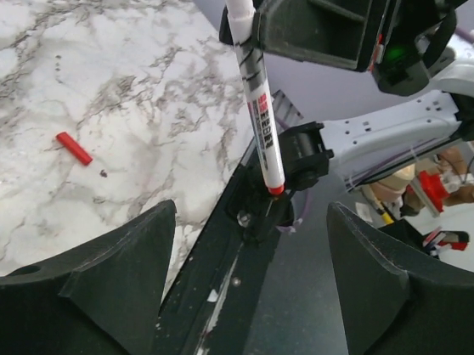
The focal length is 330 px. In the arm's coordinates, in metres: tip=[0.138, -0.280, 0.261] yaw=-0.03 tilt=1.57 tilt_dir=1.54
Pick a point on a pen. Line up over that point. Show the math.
Pen: pixel (256, 95)
Going straight down, the gripper lands at: (53, 318)
Error right in the image ≈ -0.029 m (measured in the arm's xy plane; from this camera angle, the point appears right of the landing spot)
Error up in the image ≈ 0.026 m
Image right, in the arm's axes = (cos(yaw), sin(yaw)) = (cos(-0.03), sin(-0.03)) = (1.000, -0.030)
Image up, in the arm's axes = (-sin(yaw), cos(yaw)) = (0.030, 1.000)
Move = error right × image right + error up × image up = -0.029 × (1.000, -0.030) + 0.026 × (0.030, 1.000) = (-0.028, 0.027) m
New position = tip + move = (0.138, -0.280) + (-0.028, 0.027) = (0.110, -0.253) m
Length of the move = √((-0.028)² + 0.027²) = 0.039 m
Lined up already (within 0.02 m)? 0.039 ≥ 0.02, so no
